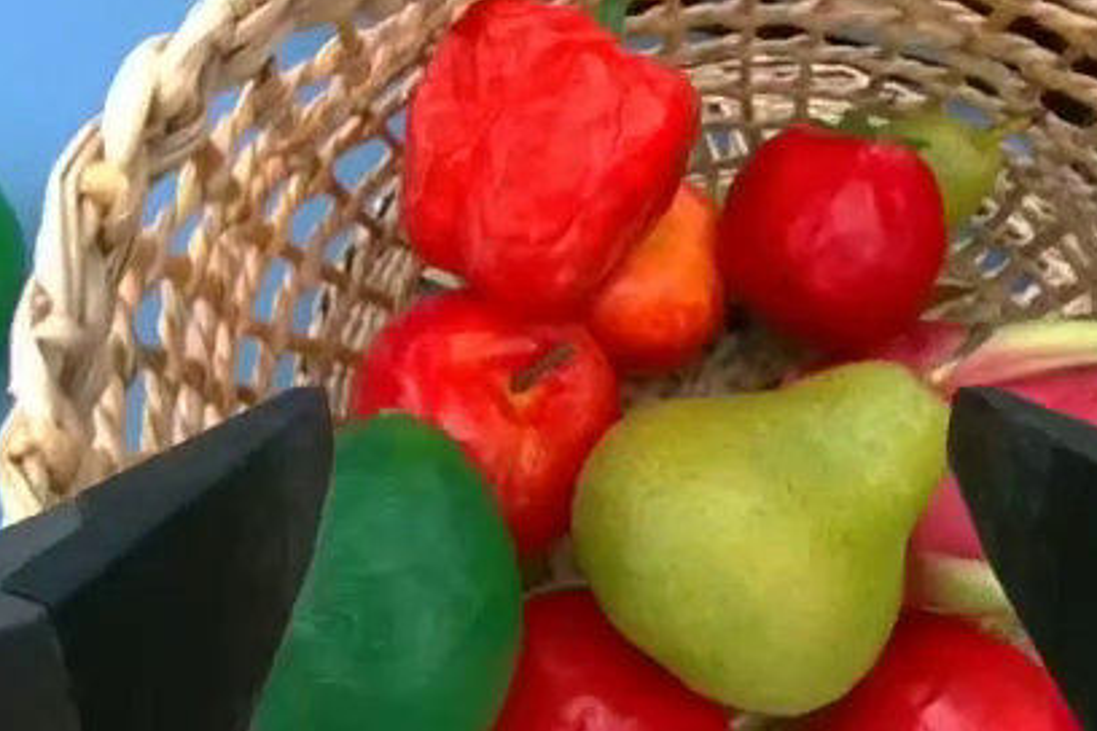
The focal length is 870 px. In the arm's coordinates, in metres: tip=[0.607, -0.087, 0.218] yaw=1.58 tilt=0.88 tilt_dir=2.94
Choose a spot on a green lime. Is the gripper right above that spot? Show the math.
Green lime: pixel (396, 589)
Going straight down, the gripper lands at: (501, 569)
Gap right in the image ≈ -0.023 m
Gap up in the image ≈ -0.007 m
Image right, in the arm's axes = (cos(yaw), sin(yaw)) = (cos(1.58), sin(1.58)) = (-0.009, 1.000)
Image up, in the arm's axes = (-sin(yaw), cos(yaw)) = (-1.000, -0.009)
Move = gap right × image right + gap up × image up = -0.023 × (-0.009, 1.000) + (-0.007) × (-1.000, -0.009) = (0.007, -0.023) m
New position = tip + move = (0.607, -0.087) + (0.007, -0.023) = (0.614, -0.110) m
Distance to move = √(0.007² + (-0.023)²) = 0.024 m
Lined up (within 0.02 m)? 0.024 ≥ 0.02, so no
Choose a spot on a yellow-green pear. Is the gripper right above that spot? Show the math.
Yellow-green pear: pixel (754, 525)
Going straight down, the gripper lands at: (501, 569)
Gap right in the image ≈ 0.053 m
Gap up in the image ≈ 0.010 m
Image right, in the arm's axes = (cos(yaw), sin(yaw)) = (cos(1.58), sin(1.58)) = (-0.009, 1.000)
Image up, in the arm's axes = (-sin(yaw), cos(yaw)) = (-1.000, -0.009)
Move = gap right × image right + gap up × image up = 0.053 × (-0.009, 1.000) + 0.010 × (-1.000, -0.009) = (-0.010, 0.053) m
New position = tip + move = (0.607, -0.087) + (-0.010, 0.053) = (0.597, -0.034) m
Distance to move = √((-0.010)² + 0.053²) = 0.054 m
Lined up (within 0.02 m)? 0.054 ≥ 0.02, so no
